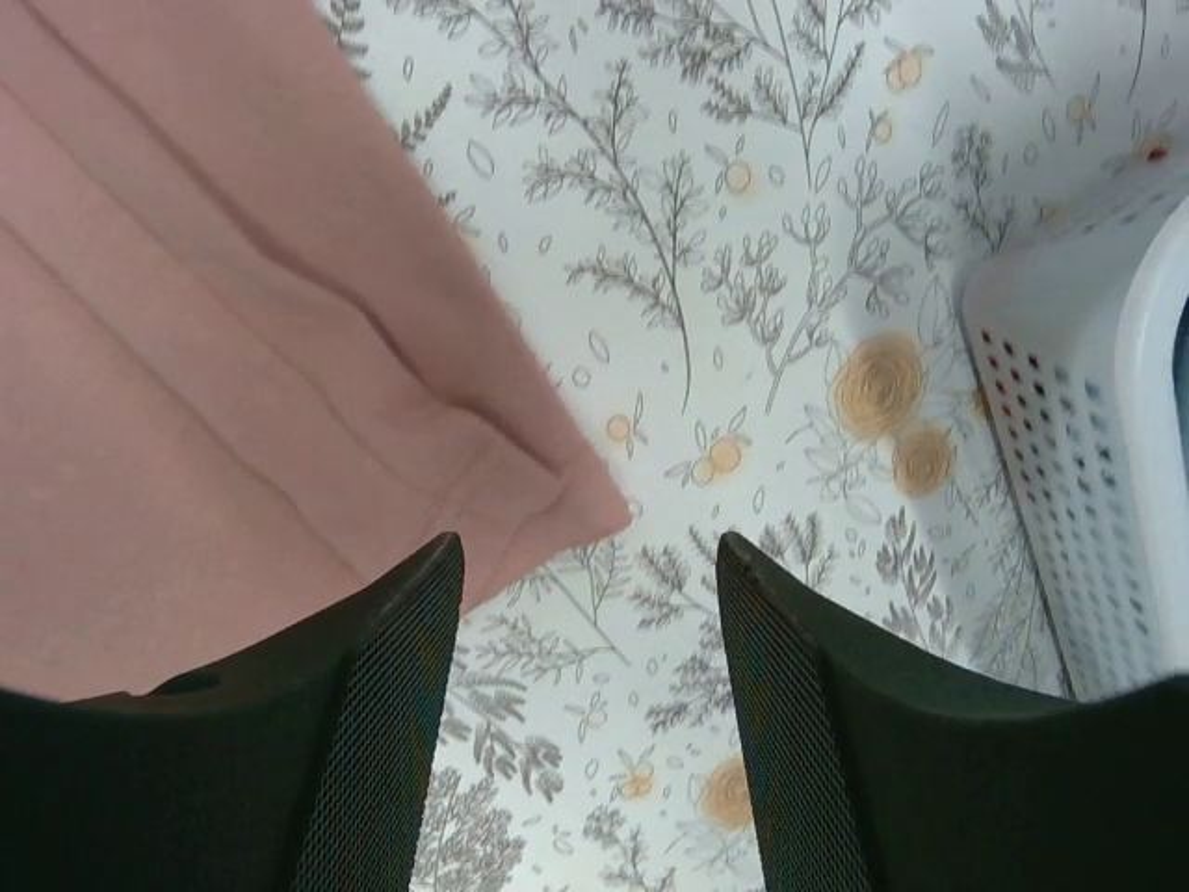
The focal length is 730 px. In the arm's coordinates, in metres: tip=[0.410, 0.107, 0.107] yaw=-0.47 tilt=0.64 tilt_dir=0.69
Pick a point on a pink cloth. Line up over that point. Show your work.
Pink cloth: pixel (270, 381)
Spot straight below the gripper: (508, 431)
Error right in the image ≈ -0.070 m
Error up in the image ≈ 0.021 m
Image right, in the arm's axes = (cos(yaw), sin(yaw)) = (cos(-0.47), sin(-0.47)) = (0.892, -0.453)
Image up, in the arm's axes = (-sin(yaw), cos(yaw)) = (0.453, 0.892)
Move = error right · image right + error up · image up = -0.070 · (0.892, -0.453) + 0.021 · (0.453, 0.892) = (-0.053, 0.050) m
Goal = tip + move = (0.410, 0.107) + (-0.053, 0.050) = (0.357, 0.157) m
Distance to move = √((-0.053)² + 0.050²) = 0.073 m
Already lined up (within 0.02 m)? 0.073 ≥ 0.02, so no
